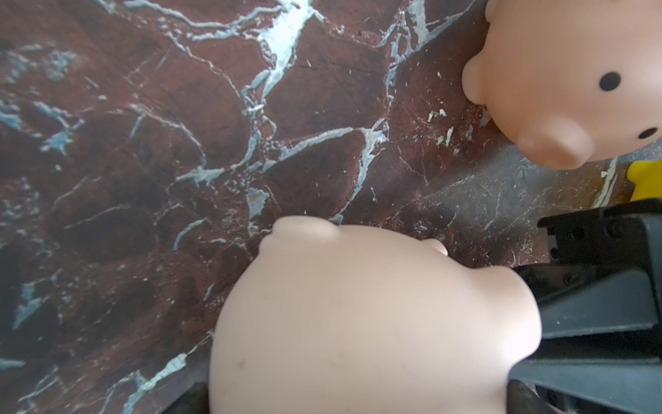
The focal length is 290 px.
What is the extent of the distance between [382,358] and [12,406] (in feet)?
0.487

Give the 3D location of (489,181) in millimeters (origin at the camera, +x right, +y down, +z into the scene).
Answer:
(114, -16, 200)

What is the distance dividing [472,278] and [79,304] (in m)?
0.153

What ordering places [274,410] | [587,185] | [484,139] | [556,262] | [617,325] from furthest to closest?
[587,185]
[484,139]
[556,262]
[617,325]
[274,410]

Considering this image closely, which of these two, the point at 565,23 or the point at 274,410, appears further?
the point at 565,23

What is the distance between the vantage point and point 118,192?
0.429 feet

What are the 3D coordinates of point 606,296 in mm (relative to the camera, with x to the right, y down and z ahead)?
(105, 32, 100)

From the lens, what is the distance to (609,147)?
0.135 metres

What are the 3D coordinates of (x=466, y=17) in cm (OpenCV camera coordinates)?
(8.9, -11.4, 19.0)

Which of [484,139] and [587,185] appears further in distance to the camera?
[587,185]

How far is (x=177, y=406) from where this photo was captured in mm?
82

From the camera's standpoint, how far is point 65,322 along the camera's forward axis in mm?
125

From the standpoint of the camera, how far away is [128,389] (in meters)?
0.132

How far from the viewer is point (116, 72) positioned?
0.428 feet

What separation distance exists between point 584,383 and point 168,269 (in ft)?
0.575

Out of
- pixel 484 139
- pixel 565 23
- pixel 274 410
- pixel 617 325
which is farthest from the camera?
pixel 484 139

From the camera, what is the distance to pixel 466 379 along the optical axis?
7.5 cm

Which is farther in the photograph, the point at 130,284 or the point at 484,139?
the point at 484,139

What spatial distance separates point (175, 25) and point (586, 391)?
0.216 m

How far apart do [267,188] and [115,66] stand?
0.074 m

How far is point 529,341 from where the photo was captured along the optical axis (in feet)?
0.268

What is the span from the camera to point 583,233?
13.8 cm

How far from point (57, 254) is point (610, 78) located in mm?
234
